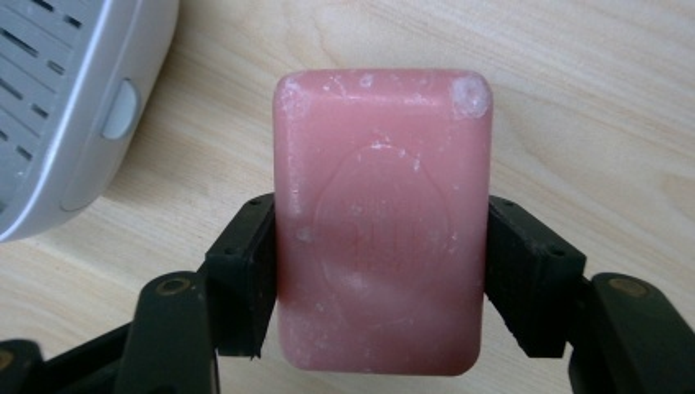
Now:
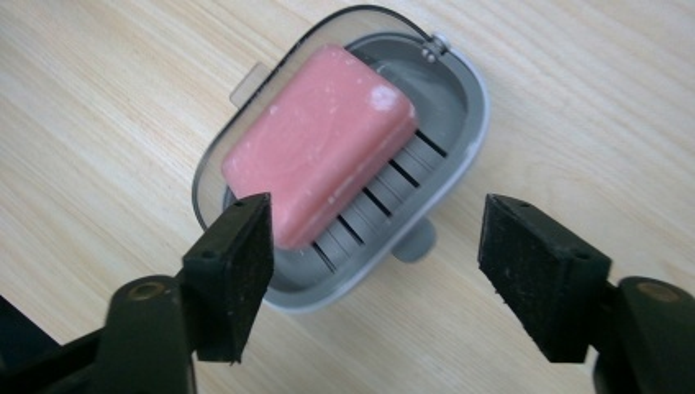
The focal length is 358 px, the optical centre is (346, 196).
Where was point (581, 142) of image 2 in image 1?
out of view
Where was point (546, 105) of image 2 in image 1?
out of view
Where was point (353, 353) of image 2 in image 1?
hidden
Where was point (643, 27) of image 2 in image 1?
out of view
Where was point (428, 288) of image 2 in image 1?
[217, 187]
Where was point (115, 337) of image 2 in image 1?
on the gripper
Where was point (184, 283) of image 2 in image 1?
on the gripper
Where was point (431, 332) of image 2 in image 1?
hidden
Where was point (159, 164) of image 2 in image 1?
out of view
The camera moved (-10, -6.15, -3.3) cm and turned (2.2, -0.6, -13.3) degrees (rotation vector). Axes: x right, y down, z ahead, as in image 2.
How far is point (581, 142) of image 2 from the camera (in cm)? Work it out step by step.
In image 1: out of view, so can't triangulate
Depth by eye ~ 18.2 cm
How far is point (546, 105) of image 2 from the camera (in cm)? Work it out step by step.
In image 1: out of view, so can't triangulate
Depth by eye ~ 18.3 cm
